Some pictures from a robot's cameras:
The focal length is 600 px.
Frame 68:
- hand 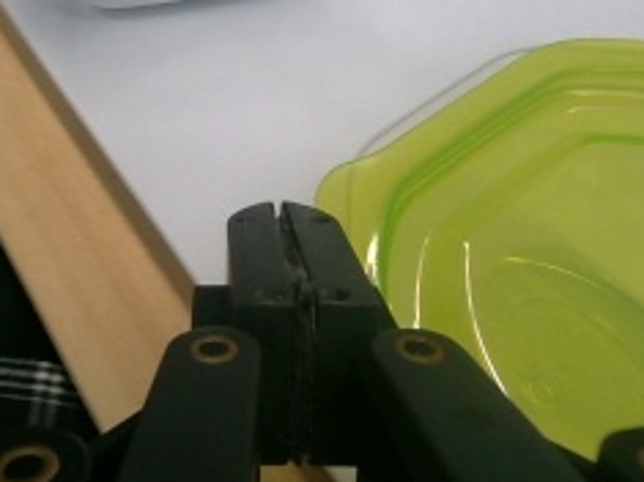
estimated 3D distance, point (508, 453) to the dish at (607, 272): 0.116 m.
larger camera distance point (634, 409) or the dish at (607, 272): The dish at (607, 272).
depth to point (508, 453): 0.058 m.
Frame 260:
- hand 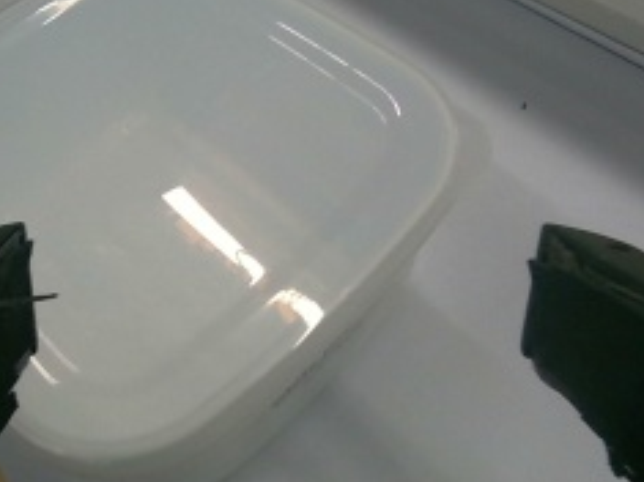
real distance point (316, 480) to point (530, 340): 0.078 m.
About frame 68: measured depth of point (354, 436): 0.080 m.
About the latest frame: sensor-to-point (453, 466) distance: 0.159 m.
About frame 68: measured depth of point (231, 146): 0.194 m.
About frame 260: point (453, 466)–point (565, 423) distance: 0.031 m.
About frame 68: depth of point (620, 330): 0.150 m.
